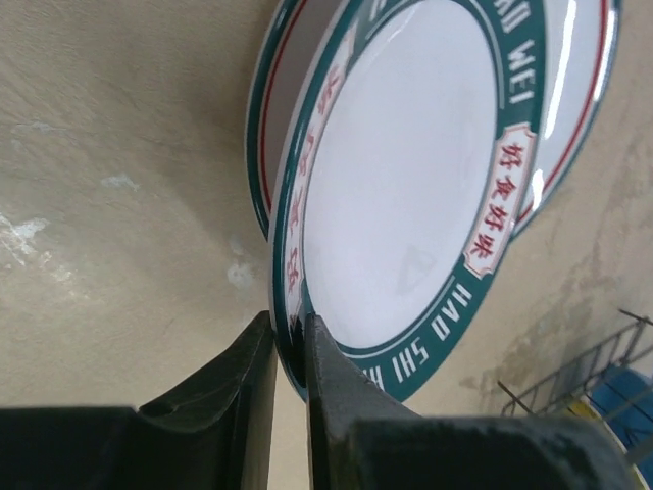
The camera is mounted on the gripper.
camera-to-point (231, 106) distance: 171mm
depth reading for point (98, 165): 159mm
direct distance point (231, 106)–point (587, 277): 369mm
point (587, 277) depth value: 404mm
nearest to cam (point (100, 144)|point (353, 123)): point (100, 144)
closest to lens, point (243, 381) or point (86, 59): point (243, 381)
